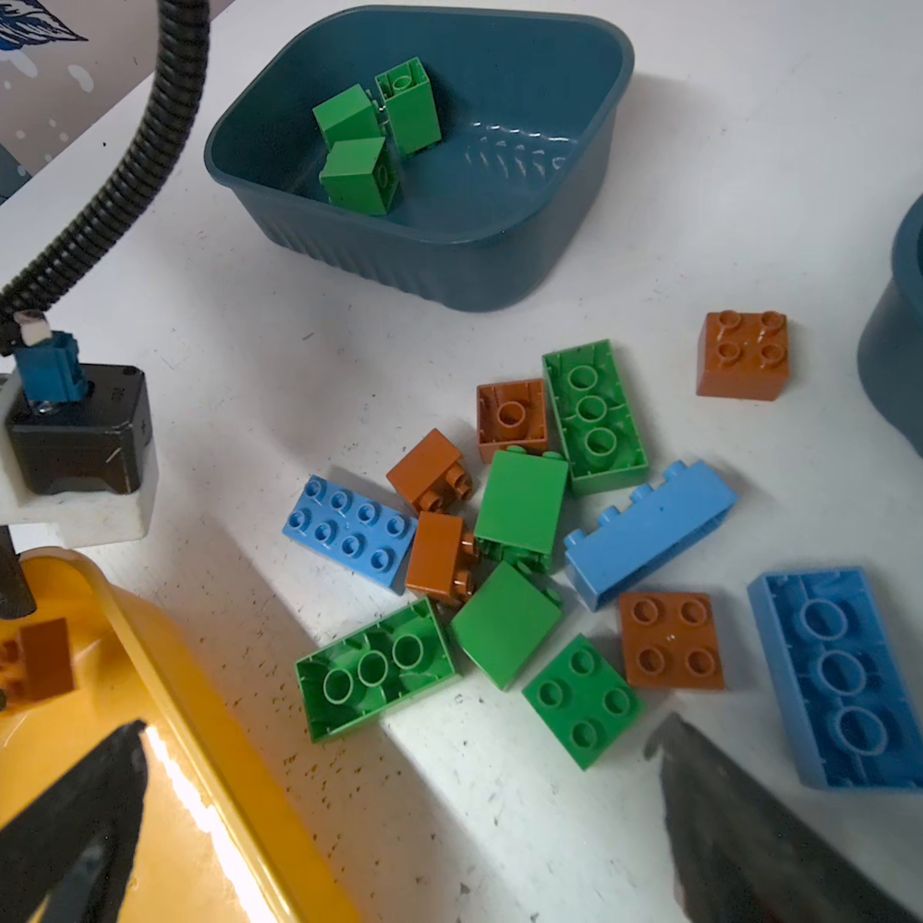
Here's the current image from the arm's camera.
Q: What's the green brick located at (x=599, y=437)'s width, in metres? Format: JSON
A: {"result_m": 0.032}
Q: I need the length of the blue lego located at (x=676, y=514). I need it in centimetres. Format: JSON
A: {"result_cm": 6.6}
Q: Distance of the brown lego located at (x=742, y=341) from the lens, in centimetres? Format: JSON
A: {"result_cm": 23.2}
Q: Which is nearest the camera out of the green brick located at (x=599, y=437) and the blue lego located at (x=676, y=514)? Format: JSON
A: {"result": "blue lego"}
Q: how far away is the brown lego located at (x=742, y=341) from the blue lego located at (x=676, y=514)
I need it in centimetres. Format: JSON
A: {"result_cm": 9.1}
